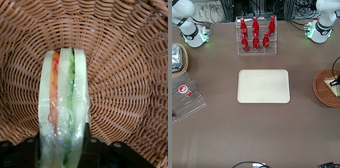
The sandwich near x=63, y=105 is how far from the camera? Use inches. No need to be exact. Digits only.
5

What's the range from the camera to the spot at x=50, y=116? Use inches. No need to be exact. Digits only.
5

How far is the spot at x=48, y=138 from me, looking through this camera? Use inches. No need to be exact. Digits only.
5

